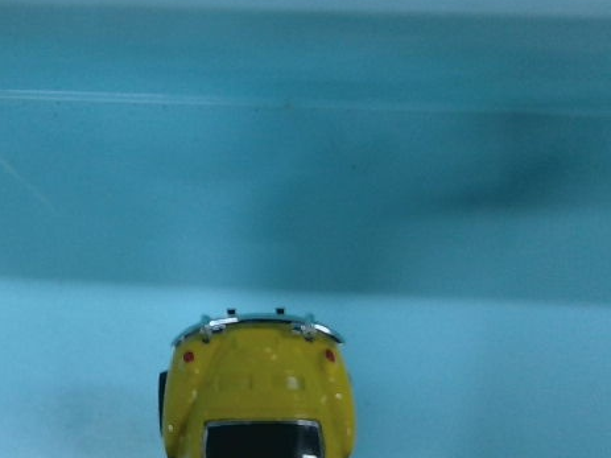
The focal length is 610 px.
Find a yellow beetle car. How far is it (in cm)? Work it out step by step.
Location: (257, 426)
Edges: (166, 452), (350, 452)
Apparent size = 350 - 166 = 184 px
True size ≈ 4.3 cm
Distance from the camera = focal length · true size / apparent size = 610 · 4.3 / 184 = 14.3 cm
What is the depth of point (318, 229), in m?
0.203
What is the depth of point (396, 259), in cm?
20.4
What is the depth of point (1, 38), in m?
0.127
